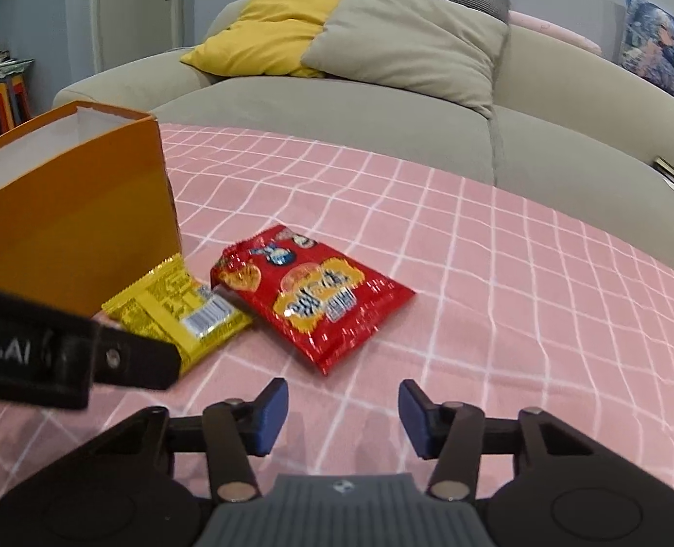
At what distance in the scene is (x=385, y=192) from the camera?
36.3 cm

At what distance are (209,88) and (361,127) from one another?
0.480 m

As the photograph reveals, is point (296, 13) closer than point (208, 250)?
No

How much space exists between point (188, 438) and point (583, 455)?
93 millimetres

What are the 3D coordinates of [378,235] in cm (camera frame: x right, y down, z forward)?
(3.5, -3.2, 30.4)

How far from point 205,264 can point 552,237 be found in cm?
33.3

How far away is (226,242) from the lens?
0.286m

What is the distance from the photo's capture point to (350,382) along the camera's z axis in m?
0.196

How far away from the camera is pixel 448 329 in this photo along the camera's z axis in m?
0.226

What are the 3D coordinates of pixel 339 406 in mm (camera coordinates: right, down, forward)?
(1, 70, 184)

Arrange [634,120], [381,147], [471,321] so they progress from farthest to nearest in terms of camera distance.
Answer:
[634,120]
[381,147]
[471,321]

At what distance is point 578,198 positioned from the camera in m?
0.433

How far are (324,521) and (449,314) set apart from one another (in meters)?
0.203

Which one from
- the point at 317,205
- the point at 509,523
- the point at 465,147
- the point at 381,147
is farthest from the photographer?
the point at 465,147

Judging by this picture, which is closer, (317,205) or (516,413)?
(516,413)

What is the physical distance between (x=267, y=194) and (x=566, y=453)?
32.9 cm

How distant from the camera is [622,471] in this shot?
0.155 feet

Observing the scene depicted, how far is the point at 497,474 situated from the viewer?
14.8 cm

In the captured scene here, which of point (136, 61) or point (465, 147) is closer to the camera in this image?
point (465, 147)

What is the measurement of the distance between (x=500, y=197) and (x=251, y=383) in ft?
1.114

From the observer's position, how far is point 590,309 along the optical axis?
0.253 m

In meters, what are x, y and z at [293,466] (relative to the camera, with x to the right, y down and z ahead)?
(-0.021, 0.092, 0.156)

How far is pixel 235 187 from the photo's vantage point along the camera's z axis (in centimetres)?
35.6
